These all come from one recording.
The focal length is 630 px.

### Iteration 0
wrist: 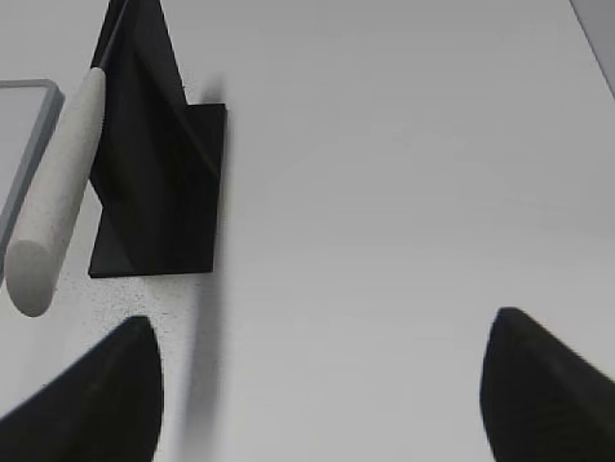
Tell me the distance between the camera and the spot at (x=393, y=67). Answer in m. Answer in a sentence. The z-distance from the camera to the spot at (x=393, y=67) is 0.522 m.

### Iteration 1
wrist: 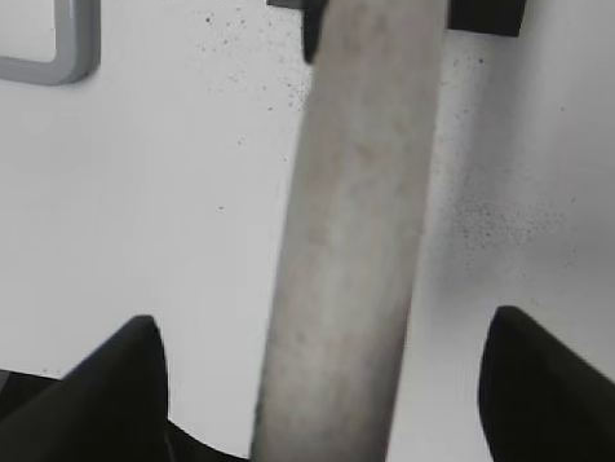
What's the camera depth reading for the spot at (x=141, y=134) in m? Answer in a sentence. In this image, the depth of the spot at (x=141, y=134) is roughly 0.227 m.
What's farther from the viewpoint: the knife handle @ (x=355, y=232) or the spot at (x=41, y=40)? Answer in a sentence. Out of the knife handle @ (x=355, y=232) and the spot at (x=41, y=40), the one further from the camera is the spot at (x=41, y=40).
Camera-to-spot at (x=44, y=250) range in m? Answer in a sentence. The distance from the camera to the spot at (x=44, y=250) is 0.252 m.

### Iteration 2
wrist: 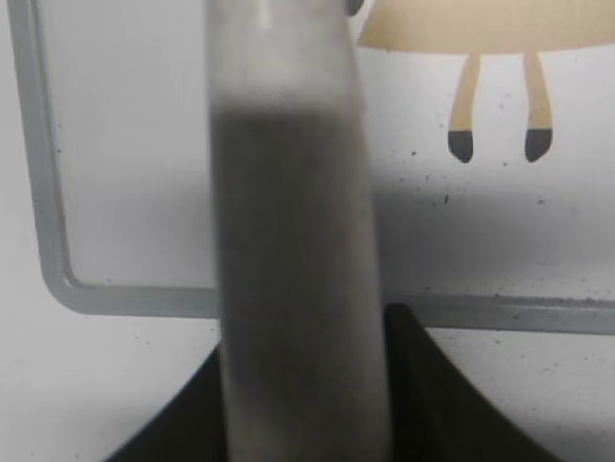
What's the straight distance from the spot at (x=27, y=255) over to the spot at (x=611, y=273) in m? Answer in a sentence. The spot at (x=27, y=255) and the spot at (x=611, y=273) are 0.147 m apart.
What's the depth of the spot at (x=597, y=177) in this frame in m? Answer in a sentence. The distance from the camera to the spot at (x=597, y=177) is 0.131 m.
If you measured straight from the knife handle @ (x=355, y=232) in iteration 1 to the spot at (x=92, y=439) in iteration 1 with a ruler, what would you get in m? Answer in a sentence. Between the knife handle @ (x=355, y=232) in iteration 1 and the spot at (x=92, y=439) in iteration 1, the distance is 0.046 m.
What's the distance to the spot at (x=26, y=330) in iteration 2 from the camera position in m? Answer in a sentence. The range from the camera to the spot at (x=26, y=330) in iteration 2 is 0.183 m.
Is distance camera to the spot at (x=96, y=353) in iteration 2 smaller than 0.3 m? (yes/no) Yes.
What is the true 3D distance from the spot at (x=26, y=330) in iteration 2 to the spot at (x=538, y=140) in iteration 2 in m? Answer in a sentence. Between the spot at (x=26, y=330) in iteration 2 and the spot at (x=538, y=140) in iteration 2, the distance is 0.145 m.
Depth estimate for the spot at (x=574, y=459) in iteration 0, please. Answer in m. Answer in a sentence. The spot at (x=574, y=459) in iteration 0 sits 0.082 m from the camera.
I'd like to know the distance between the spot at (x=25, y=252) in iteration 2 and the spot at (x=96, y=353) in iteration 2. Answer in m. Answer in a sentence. Between the spot at (x=25, y=252) in iteration 2 and the spot at (x=96, y=353) in iteration 2, the distance is 0.034 m.
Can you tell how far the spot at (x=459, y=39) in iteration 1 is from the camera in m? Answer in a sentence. In camera coordinates, the spot at (x=459, y=39) in iteration 1 has a depth of 0.200 m.
